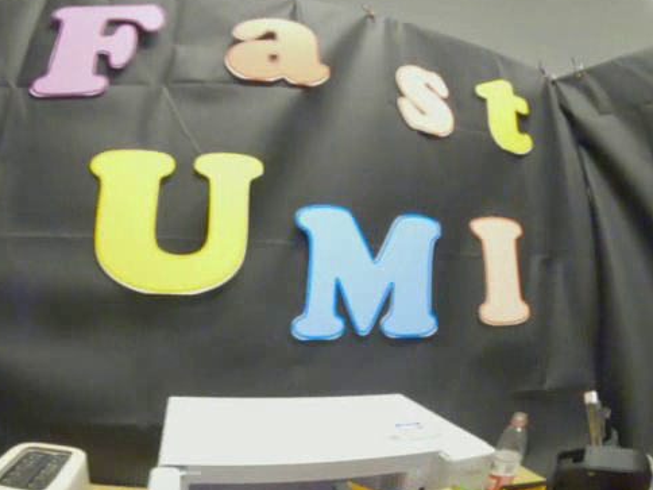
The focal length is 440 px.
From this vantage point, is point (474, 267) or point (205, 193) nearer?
point (205, 193)

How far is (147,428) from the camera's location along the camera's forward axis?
2.376 ft

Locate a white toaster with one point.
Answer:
(26, 483)

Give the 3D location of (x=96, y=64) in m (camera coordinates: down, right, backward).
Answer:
(-0.511, -0.500, -0.834)

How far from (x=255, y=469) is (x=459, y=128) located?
108.1cm

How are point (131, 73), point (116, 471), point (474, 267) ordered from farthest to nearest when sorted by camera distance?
point (474, 267)
point (131, 73)
point (116, 471)

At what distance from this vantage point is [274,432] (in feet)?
1.758

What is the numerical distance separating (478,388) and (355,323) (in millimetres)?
403

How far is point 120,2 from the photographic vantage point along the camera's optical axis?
866 mm

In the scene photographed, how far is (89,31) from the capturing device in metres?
0.830

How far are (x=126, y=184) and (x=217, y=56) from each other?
17.21 inches

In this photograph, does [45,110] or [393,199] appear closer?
[45,110]

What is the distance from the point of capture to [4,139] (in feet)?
2.341

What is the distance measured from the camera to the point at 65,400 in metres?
0.660

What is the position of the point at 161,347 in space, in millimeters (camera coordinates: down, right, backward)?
(225, -318, -770)

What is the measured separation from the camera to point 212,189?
2.882 ft

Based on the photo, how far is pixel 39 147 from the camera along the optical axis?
0.748m

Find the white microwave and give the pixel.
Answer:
(304,439)

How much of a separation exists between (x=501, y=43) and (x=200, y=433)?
154.8cm
